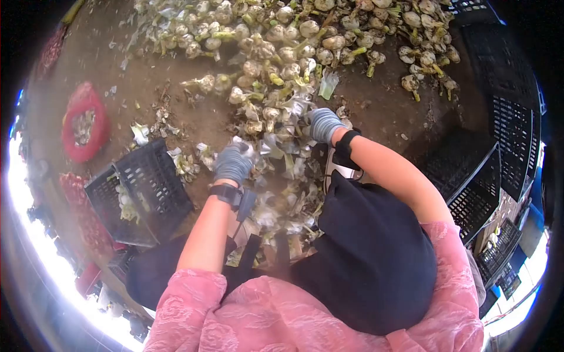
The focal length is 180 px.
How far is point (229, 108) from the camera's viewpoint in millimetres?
454

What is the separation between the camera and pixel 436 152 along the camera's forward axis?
1.392ft

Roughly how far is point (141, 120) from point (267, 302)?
0.658m

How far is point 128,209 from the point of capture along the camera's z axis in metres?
0.561

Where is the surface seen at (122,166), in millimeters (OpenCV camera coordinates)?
(-406, -50, 329)

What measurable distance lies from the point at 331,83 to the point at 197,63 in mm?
373

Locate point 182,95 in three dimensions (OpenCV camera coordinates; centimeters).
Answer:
(-29.2, -26.8, 43.2)

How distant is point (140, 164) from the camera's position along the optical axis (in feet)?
1.309

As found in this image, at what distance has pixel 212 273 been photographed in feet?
0.877

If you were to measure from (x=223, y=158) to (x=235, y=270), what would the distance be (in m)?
0.327

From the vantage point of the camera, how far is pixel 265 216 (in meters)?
0.528

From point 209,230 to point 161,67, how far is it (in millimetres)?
524

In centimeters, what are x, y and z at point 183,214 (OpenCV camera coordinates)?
(-34.9, 10.5, 57.8)

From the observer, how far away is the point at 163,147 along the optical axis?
500mm

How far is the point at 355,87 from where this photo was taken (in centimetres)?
39.9

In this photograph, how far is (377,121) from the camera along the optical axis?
434 mm
